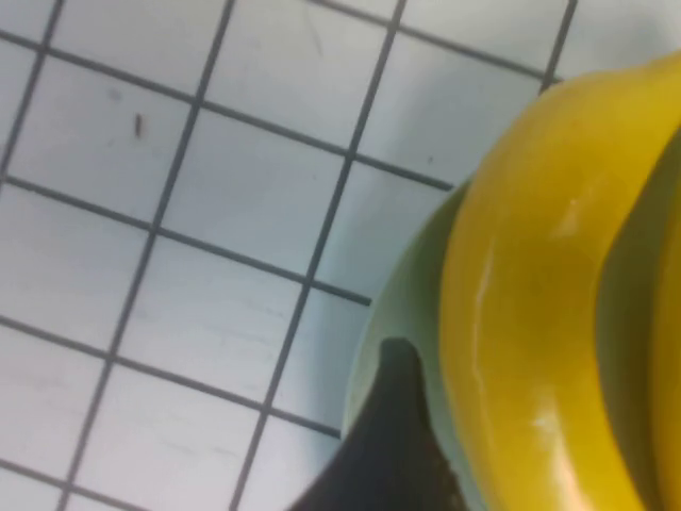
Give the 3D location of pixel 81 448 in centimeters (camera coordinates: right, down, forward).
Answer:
(-7.5, 5.3, 19.2)

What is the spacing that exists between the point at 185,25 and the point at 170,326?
0.089 m

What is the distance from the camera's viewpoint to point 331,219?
0.190m

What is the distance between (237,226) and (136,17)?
0.068 meters

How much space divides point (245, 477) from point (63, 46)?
138 millimetres

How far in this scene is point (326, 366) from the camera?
19.1 cm

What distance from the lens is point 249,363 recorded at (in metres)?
0.191

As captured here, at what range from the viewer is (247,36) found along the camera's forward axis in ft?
0.625

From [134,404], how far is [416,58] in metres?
0.131

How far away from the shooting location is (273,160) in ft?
0.626

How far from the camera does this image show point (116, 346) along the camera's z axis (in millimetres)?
191

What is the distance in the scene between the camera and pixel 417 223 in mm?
189

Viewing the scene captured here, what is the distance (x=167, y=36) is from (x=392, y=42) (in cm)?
6.6

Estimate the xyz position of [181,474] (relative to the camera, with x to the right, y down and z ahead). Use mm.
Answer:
(-46, 60, 191)

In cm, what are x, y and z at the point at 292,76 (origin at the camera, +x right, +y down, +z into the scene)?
(-1.3, -5.7, 19.0)

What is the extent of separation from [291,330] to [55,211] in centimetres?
7.8

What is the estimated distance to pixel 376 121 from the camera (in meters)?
0.190

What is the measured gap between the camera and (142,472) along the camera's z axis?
19.1 cm
